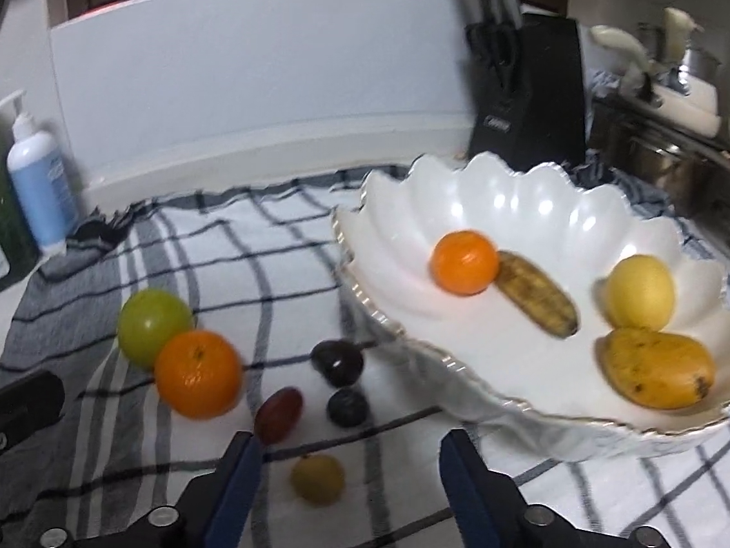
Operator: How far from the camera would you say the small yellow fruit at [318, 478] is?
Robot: 162 millimeters
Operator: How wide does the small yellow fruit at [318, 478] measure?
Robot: 24 millimeters
